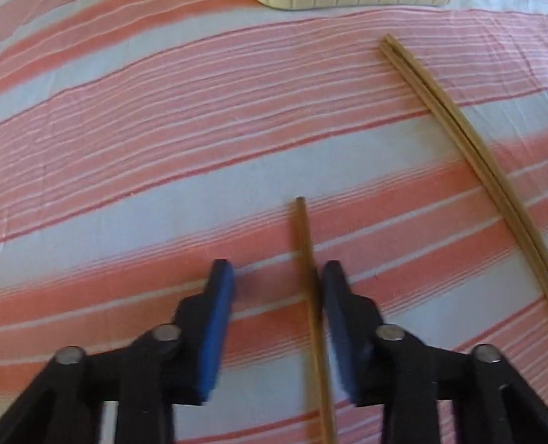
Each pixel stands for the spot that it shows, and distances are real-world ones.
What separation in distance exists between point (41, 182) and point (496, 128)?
246 millimetres

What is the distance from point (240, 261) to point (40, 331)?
3.99 inches

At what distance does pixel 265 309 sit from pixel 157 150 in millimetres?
85

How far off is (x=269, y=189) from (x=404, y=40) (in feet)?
0.412

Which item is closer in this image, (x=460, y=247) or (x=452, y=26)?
(x=460, y=247)

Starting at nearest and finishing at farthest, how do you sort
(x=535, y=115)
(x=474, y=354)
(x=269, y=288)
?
(x=474, y=354)
(x=269, y=288)
(x=535, y=115)

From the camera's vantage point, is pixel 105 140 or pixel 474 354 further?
pixel 105 140

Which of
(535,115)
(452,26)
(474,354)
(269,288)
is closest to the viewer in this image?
(474,354)

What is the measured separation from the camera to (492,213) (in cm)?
13.3

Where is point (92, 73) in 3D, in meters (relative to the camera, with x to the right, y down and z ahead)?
(-0.108, -0.085, 0.159)

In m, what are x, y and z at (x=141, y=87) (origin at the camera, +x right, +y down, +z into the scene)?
(-0.071, -0.070, 0.155)

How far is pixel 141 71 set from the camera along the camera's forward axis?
15.8cm

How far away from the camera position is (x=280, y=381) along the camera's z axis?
11.5 centimetres

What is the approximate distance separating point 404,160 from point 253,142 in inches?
2.75

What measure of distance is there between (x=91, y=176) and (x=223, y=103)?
0.074m

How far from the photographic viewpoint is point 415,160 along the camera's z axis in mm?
141

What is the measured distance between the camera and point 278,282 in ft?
0.416

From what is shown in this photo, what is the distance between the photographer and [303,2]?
0.167 m

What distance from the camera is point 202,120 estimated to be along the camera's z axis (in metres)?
0.148

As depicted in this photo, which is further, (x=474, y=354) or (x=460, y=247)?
(x=460, y=247)

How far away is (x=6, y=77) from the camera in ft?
0.535

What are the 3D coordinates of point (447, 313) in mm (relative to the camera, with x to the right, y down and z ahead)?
(72, 40, 121)

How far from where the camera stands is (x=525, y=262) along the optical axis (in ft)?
0.409
